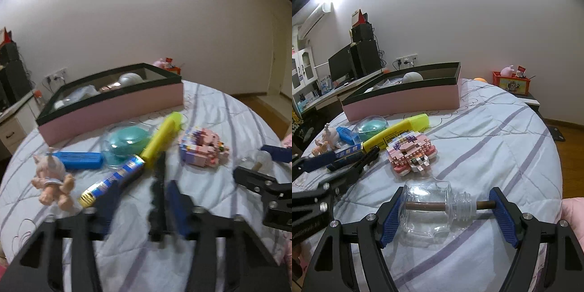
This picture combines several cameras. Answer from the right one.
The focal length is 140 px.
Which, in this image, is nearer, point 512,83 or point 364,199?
point 364,199

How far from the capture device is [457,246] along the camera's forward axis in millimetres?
80

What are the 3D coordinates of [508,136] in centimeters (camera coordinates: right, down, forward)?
(9.1, -1.3, 16.2)

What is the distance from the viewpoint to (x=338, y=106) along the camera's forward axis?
1.778m

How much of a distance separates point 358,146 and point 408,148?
8.8cm

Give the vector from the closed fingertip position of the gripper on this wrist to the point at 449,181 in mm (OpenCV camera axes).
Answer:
(0, -11, 2)

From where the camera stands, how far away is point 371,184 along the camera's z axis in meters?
0.140

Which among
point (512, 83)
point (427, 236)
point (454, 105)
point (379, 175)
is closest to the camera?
point (427, 236)

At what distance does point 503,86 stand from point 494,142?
1.131 meters

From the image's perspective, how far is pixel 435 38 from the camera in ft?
3.387

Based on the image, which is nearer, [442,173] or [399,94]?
[442,173]

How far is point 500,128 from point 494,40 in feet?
4.241

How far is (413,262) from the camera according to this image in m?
0.074

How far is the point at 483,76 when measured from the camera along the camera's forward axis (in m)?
1.202

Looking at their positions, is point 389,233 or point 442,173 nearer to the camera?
point 389,233

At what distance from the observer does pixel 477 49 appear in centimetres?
103.6

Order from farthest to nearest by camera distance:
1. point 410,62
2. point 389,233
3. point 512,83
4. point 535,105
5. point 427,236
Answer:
point 410,62 → point 512,83 → point 535,105 → point 427,236 → point 389,233

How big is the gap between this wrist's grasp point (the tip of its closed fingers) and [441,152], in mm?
49

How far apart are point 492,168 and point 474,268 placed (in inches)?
3.74

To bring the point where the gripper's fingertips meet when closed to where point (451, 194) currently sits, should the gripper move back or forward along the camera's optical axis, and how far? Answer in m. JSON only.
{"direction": "back", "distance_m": 0.022}

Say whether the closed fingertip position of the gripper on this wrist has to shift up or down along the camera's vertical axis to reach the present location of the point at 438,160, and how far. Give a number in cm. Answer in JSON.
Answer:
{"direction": "up", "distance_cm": 2.9}

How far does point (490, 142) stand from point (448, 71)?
0.336 metres

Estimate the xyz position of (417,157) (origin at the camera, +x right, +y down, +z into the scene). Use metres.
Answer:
(-0.021, 0.011, 0.138)

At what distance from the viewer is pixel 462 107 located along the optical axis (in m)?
0.244

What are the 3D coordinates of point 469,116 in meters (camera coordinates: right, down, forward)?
(0.050, -0.047, 0.212)

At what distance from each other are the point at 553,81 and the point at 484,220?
1676 mm

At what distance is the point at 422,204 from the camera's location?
0.094 meters
